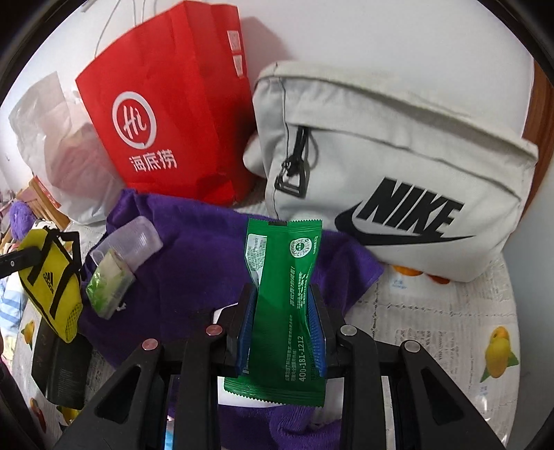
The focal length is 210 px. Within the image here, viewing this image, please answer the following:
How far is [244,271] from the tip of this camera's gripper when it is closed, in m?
0.097

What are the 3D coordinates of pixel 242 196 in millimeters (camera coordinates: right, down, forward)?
(-53, -52, 283)

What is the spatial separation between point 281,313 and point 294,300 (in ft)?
0.034

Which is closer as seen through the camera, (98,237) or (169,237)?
(169,237)

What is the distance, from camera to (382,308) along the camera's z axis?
0.182 m

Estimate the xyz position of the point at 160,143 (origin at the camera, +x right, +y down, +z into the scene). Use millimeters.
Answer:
(-146, -112, 211)

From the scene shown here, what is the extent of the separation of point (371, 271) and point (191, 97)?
0.782ft

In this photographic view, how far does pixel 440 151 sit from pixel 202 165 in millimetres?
246

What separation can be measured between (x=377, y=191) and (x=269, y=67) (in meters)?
0.148

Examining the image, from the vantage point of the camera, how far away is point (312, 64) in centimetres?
13.9

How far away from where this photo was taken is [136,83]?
0.489ft

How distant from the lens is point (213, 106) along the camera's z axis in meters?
0.183

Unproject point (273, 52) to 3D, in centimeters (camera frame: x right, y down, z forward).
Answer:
(-1.1, -24.5, 20.7)

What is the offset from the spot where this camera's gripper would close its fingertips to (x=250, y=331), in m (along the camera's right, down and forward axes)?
(-0.016, 0.010, -0.034)

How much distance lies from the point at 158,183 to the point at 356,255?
27.6 centimetres

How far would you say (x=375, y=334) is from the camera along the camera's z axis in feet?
0.548

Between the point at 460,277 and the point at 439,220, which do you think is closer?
the point at 439,220

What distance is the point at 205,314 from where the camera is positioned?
19.1 centimetres

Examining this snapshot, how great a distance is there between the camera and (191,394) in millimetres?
46

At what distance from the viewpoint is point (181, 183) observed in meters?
0.257

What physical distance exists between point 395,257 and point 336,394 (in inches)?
5.37

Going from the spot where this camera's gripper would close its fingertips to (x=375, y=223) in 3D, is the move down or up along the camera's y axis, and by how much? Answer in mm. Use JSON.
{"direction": "up", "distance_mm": 47}

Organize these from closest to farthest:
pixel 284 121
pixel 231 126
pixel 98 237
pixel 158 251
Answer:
1. pixel 284 121
2. pixel 231 126
3. pixel 158 251
4. pixel 98 237

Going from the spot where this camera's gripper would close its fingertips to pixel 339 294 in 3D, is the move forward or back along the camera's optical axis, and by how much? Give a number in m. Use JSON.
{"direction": "forward", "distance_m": 0.036}

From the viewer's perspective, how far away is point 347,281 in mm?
169

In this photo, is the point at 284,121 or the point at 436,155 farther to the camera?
the point at 284,121

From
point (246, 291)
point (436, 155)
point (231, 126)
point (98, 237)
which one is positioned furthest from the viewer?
point (98, 237)
